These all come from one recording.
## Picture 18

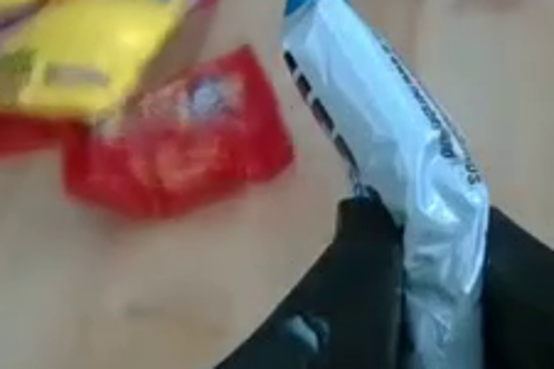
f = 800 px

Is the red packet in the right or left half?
left
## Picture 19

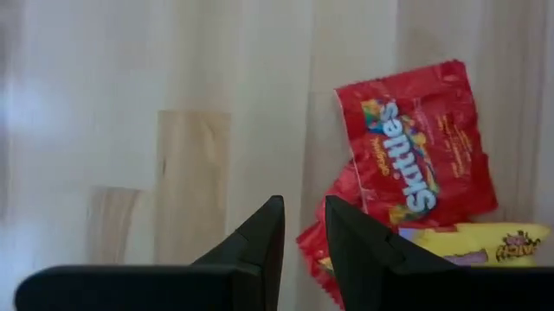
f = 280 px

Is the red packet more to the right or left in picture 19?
right
